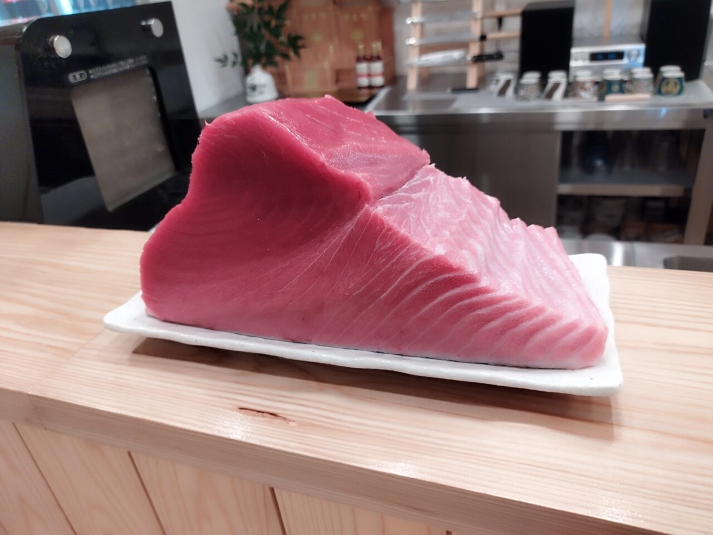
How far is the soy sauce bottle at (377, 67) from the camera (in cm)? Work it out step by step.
Edge pixels: (374, 41), (377, 87)
True size ~ 18.1 cm
Apparent size = sqrt((377 - 374)**2 + (87 - 41)**2) = 46 px
Focal length ~ 560 px
Distance = focal length * true size / apparent size = 560 * 18.1 / 46 = 220.3 cm
